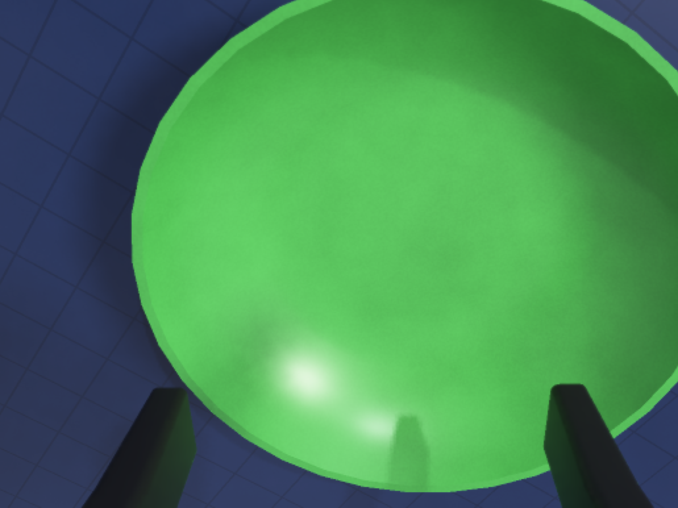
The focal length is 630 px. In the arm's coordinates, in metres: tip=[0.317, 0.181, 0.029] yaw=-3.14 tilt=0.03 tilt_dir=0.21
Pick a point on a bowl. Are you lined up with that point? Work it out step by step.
Bowl: at (431, 227)
Going straight down, the gripper lands at: (381, 225)
Offset right in the image ≈ 0.016 m
Offset up in the image ≈ -0.001 m
Image right, in the arm's axes = (cos(yaw), sin(yaw)) = (cos(-3.14), sin(-3.14)) = (-1.000, -0.002)
Image up, in the arm's axes = (-sin(yaw), cos(yaw)) = (0.002, -1.000)
Move = offset right * image right + offset up * image up = 0.016 * (-1.000, -0.002) + (-0.001) * (0.002, -1.000) = (-0.016, 0.001) m
Target = tip + move = (0.317, 0.181) + (-0.016, 0.001) = (0.301, 0.182) m
Distance to move = sqrt((-0.016)^2 + 0.001^2) = 0.016 m
Lined up (within 0.02 m)? 0.016 < 0.02, so yes
